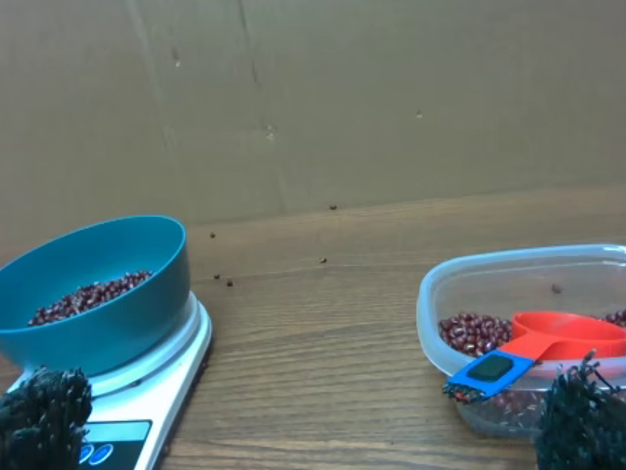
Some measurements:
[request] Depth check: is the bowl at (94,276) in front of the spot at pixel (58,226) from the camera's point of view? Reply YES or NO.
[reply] YES
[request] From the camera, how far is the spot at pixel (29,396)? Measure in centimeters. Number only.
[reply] 7.9
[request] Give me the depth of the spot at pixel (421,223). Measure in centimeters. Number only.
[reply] 55.6
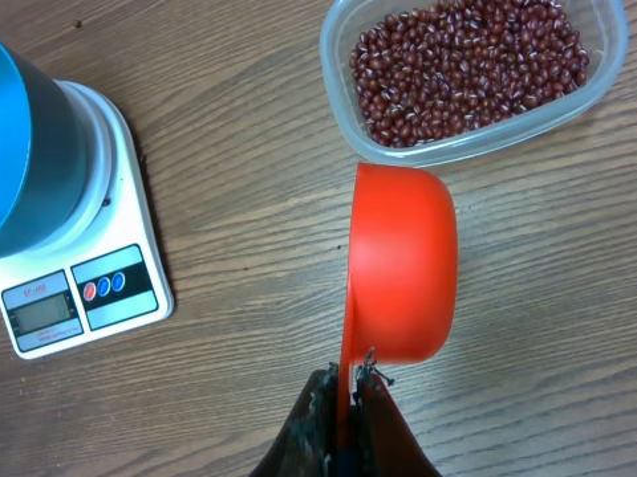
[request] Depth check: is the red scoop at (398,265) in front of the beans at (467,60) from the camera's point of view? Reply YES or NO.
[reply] YES
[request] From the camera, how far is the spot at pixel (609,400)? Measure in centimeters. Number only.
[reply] 25.7
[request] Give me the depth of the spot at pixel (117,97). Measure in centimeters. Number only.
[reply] 38.9
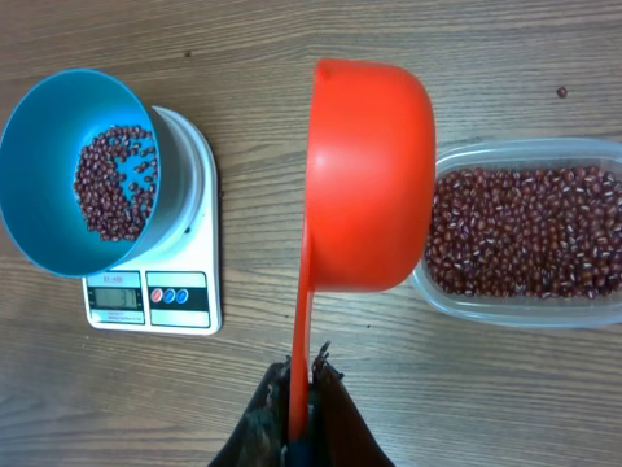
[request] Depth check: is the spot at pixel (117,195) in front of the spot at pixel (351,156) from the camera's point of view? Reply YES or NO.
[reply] NO
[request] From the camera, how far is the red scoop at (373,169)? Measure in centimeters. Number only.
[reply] 8.6
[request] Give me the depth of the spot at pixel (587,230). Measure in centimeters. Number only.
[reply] 28.7
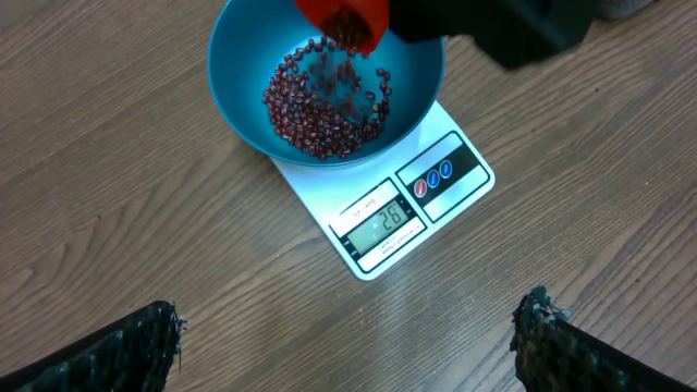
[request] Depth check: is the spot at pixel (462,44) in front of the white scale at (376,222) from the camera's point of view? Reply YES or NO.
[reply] NO
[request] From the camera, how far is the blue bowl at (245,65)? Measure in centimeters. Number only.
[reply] 28.8
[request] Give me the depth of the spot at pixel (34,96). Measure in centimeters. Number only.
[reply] 36.3
